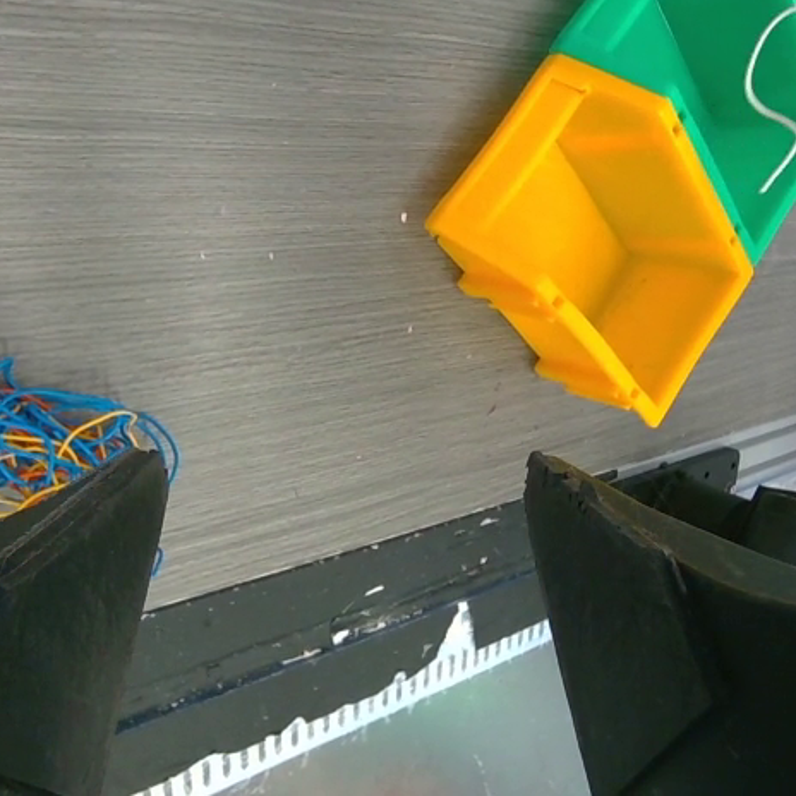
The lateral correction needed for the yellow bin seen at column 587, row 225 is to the right.
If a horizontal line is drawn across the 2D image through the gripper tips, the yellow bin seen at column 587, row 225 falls above it.
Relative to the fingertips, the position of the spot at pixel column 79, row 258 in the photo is higher.
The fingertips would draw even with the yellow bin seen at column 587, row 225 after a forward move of 275 mm.
